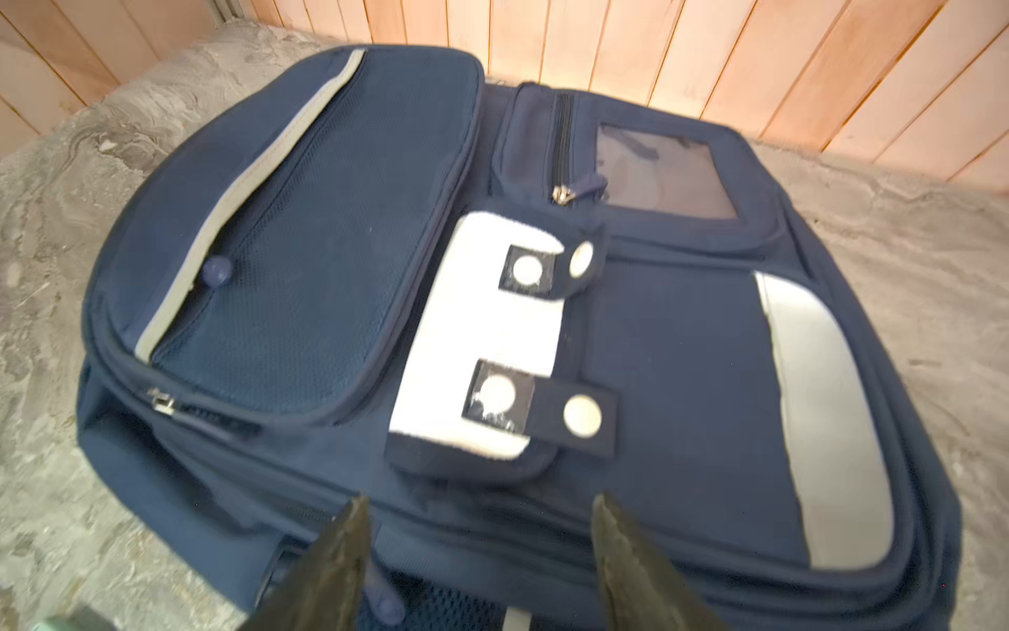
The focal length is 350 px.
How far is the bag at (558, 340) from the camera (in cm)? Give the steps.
Physical span ~ 36.0 cm
Opposite edges: (82, 314), (888, 359)
Apparent span = sqrt((888 - 82)**2 + (359 - 314)**2) = 807 px
Depth = focal length * physical span / apparent span = 350 * 36.0 / 807 = 15.6 cm
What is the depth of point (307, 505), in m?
0.152
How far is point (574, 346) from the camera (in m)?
0.150
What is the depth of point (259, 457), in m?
0.150
